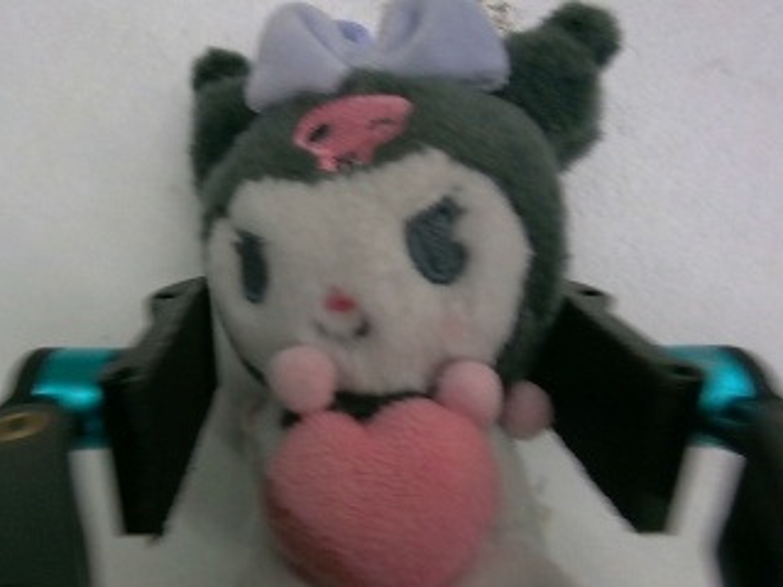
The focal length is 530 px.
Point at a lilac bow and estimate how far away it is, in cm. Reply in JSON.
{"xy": [439, 42], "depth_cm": 9.1}
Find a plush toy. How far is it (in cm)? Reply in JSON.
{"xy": [385, 143], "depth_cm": 7.8}
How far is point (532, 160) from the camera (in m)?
0.08
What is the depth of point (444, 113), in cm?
7.9
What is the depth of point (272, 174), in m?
0.08
